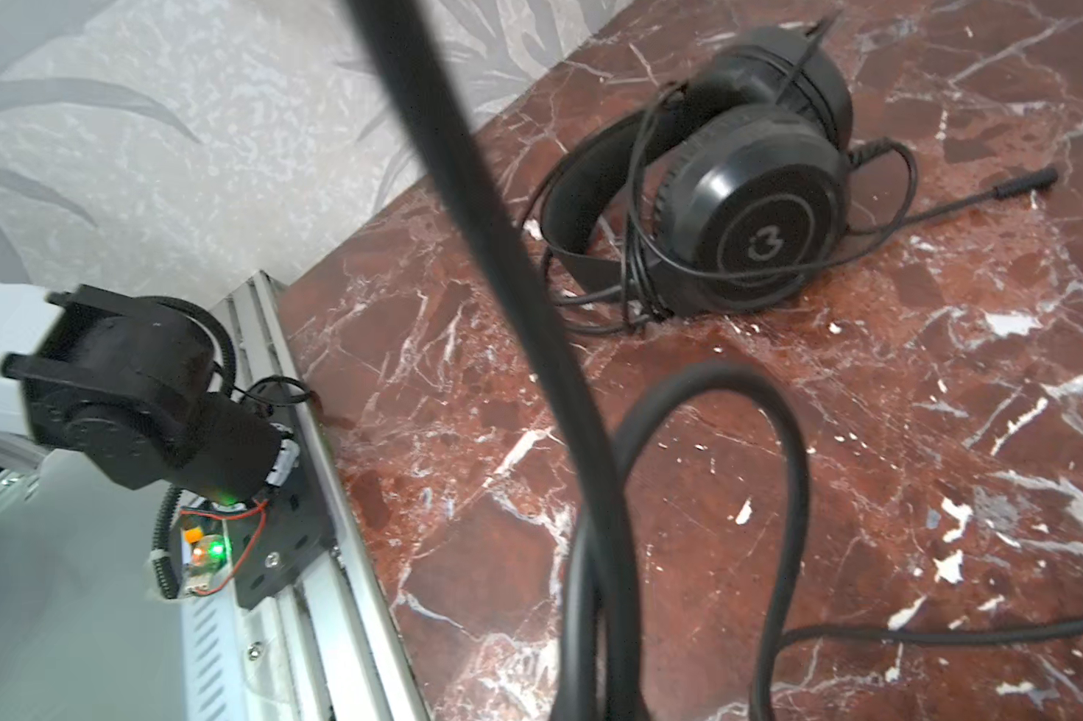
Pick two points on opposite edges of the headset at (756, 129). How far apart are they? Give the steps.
True size ≈ 13.2 cm
Opposite edges: (722, 49), (818, 270)
Size in the image = sqrt((818 - 722)^2 + (270 - 49)^2) = 241 px
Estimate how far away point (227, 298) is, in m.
0.594
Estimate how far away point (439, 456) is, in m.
0.339
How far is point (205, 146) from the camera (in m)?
0.519
